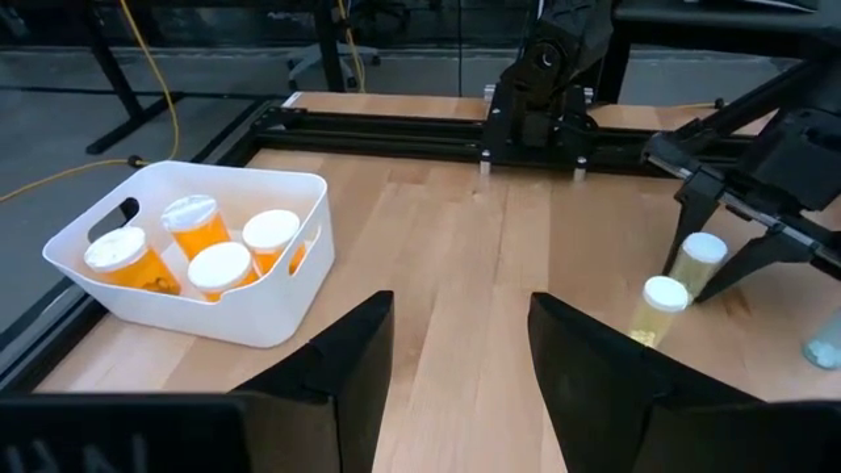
Q: Find: distance between gripper tips and the white bin @ [284, 309].
A: 24.9 cm
